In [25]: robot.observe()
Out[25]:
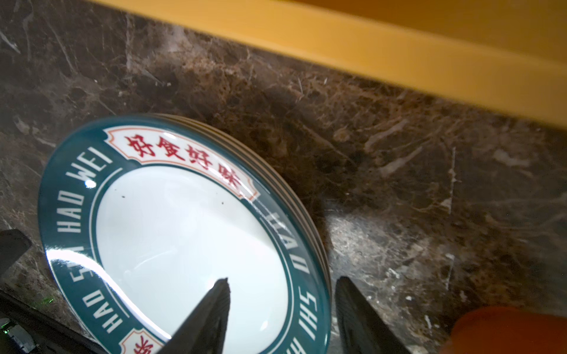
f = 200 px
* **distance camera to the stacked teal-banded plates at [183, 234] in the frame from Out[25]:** 13.4 cm
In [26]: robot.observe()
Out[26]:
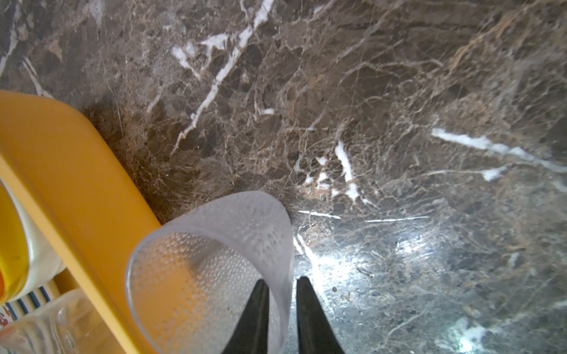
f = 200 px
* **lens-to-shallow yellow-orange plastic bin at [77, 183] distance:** 12.2 cm
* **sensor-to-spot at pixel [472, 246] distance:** 12.9 cm
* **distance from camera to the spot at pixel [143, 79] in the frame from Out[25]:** 12.8 cm
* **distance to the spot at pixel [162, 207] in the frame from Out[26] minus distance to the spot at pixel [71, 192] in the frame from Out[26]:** 5.8 cm
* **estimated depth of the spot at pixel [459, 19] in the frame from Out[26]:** 10.6 cm
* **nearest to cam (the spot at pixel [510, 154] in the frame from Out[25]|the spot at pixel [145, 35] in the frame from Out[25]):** the spot at pixel [510, 154] in the frame from Out[25]
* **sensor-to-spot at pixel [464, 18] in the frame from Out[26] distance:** 10.5 cm
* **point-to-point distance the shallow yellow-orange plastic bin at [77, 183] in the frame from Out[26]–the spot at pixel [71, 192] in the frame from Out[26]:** 0.8 cm
